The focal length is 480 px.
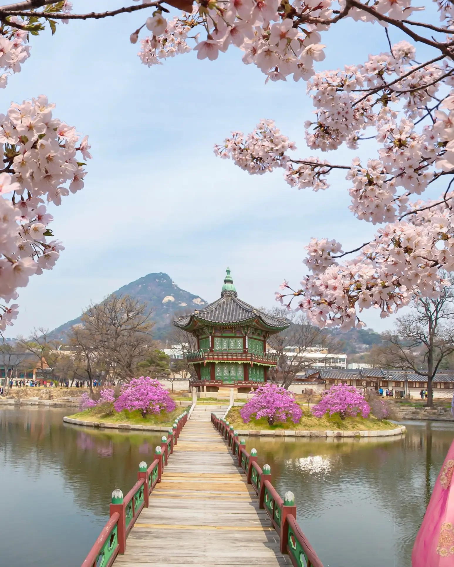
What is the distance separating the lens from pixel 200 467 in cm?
1088

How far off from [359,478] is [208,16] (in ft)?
46.3

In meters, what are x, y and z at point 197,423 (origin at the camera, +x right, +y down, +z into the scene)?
(-1.27, 6.14, 21.23)

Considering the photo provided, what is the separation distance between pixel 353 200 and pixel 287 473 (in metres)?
11.4

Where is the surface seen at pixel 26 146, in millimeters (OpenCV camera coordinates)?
(-914, -623, 2203)

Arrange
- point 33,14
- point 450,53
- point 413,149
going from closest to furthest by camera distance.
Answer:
point 33,14 < point 450,53 < point 413,149

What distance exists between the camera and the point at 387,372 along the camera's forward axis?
56.4m

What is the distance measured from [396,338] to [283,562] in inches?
1526

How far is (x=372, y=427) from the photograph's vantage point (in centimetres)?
2395

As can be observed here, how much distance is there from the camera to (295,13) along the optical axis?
7.63 ft

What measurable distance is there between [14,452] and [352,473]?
1165cm

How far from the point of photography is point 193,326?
33281 millimetres

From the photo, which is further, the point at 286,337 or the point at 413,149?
the point at 286,337

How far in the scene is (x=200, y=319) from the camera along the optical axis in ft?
102

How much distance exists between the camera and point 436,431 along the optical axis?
26781 millimetres

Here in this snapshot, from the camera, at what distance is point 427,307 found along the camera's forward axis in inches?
1404

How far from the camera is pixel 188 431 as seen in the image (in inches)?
696

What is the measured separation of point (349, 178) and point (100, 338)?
1380 inches

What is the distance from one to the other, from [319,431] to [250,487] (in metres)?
14.4

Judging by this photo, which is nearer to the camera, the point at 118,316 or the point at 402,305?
the point at 402,305

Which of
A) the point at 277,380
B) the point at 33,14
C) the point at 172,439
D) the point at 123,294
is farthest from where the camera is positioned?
the point at 123,294

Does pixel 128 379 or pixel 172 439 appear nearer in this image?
pixel 172 439

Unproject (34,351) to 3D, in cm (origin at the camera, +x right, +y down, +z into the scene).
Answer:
(-2207, 778, 5541)
